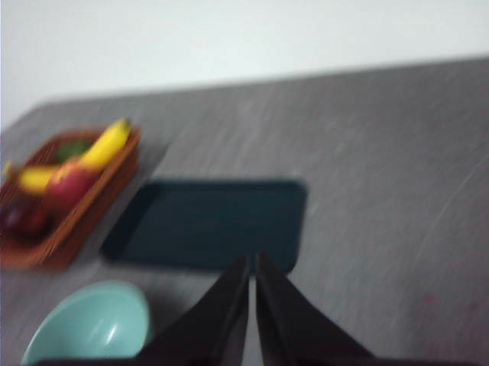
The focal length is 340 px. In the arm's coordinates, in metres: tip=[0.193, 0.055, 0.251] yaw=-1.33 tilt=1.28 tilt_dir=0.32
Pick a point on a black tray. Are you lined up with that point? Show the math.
Black tray: at (215, 221)
Spot straight below the gripper: below the image
Offset right in the image ≈ -0.108 m
Offset up in the image ≈ 0.256 m
Image right, in the arm's axes = (cos(yaw), sin(yaw)) = (cos(-1.33), sin(-1.33)) = (0.238, -0.971)
Image up, in the arm's axes = (-sin(yaw), cos(yaw)) = (0.971, 0.238)
Move = offset right × image right + offset up × image up = -0.108 × (0.238, -0.971) + 0.256 × (0.971, 0.238) = (0.223, 0.166) m
New position = tip + move = (0.193, 0.055) + (0.223, 0.166) = (0.416, 0.221) m
Length of the move = √(0.223² + 0.166²) = 0.278 m
Lined up (within 0.02 m)? 0.278 ≥ 0.02, so no
